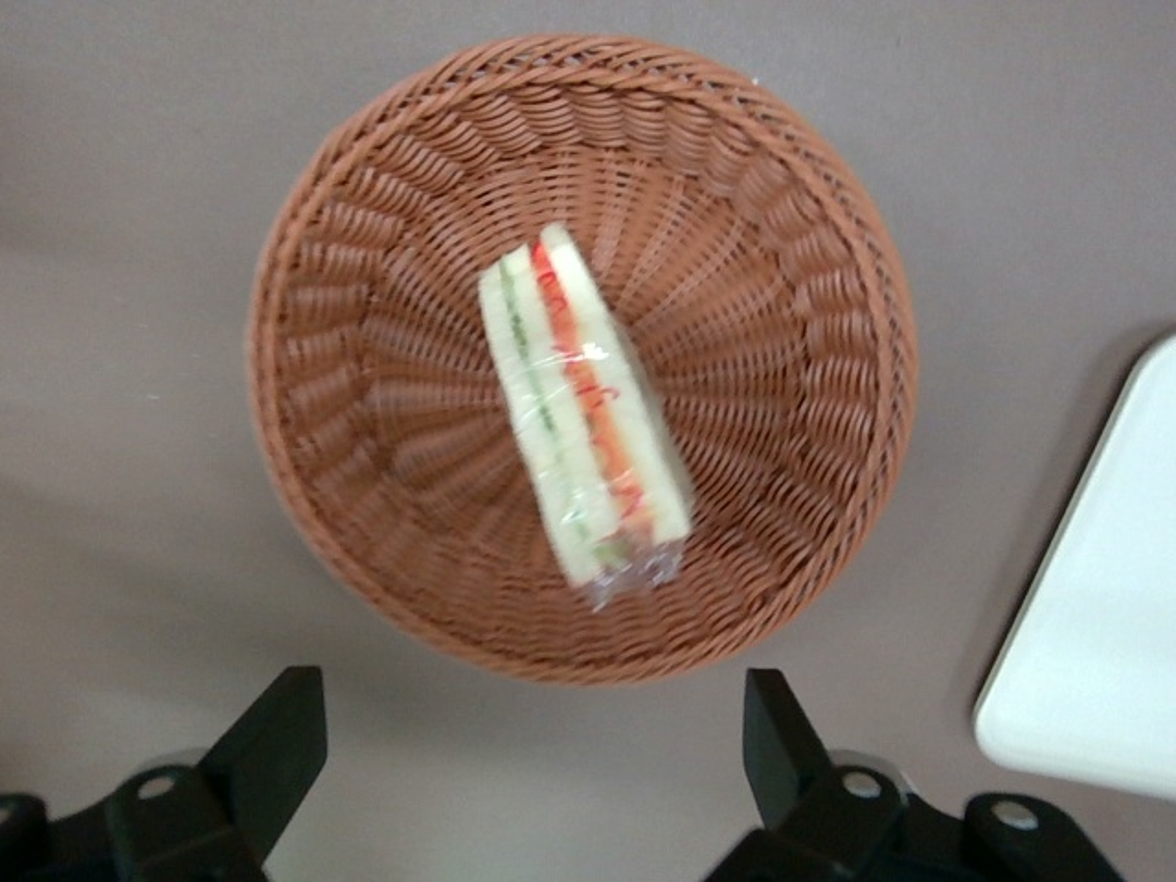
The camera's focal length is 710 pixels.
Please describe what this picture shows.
A wrapped sandwich lies in a round woven brown basket on a grey surface, with a white object at the right and two black gripper fingers at the bottom.
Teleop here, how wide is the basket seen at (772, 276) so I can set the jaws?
11 inches
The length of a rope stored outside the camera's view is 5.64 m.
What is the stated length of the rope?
5.64 m
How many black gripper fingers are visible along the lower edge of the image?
There are two black gripper fingers visible.
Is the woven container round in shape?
Yes, it is round.
